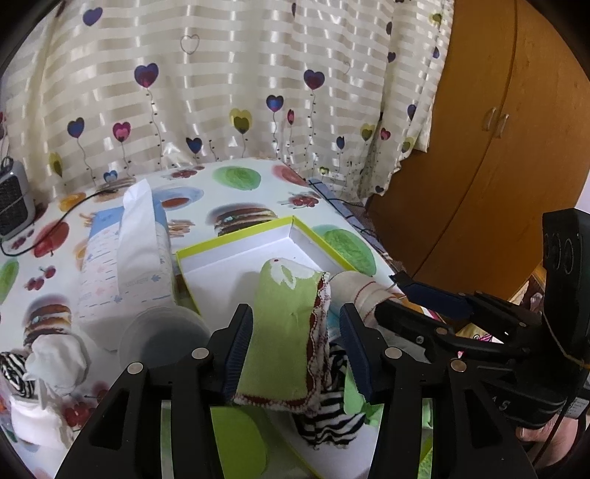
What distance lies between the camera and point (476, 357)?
79mm

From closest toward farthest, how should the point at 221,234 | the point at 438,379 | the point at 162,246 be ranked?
1. the point at 438,379
2. the point at 162,246
3. the point at 221,234

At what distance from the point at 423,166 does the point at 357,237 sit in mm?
694

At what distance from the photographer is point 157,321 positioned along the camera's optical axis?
0.12 m

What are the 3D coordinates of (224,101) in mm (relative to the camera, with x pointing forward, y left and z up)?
(483, 177, 351)

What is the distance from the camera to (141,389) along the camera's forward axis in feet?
0.16

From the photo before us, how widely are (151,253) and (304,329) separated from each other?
112 millimetres

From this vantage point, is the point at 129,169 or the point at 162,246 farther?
the point at 129,169

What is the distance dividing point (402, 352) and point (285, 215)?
28.6 centimetres

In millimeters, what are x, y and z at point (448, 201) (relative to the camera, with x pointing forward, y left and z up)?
(735, -596, 154)

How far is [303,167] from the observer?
2.474ft

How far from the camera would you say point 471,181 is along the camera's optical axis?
62.9cm

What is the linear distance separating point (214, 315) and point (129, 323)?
0.09 metres

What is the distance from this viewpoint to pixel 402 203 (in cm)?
92.1

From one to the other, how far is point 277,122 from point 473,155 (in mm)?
688

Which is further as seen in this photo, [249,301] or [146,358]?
[249,301]

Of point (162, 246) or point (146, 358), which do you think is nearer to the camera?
point (146, 358)

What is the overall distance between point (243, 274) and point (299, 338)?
0.431 feet

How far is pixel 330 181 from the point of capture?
2.724ft

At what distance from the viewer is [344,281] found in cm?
19.5

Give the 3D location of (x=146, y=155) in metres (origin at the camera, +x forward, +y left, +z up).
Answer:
(0.452, 0.368, 0.215)

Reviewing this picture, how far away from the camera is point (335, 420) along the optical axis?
0.12m

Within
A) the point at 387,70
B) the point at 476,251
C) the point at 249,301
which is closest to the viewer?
the point at 249,301
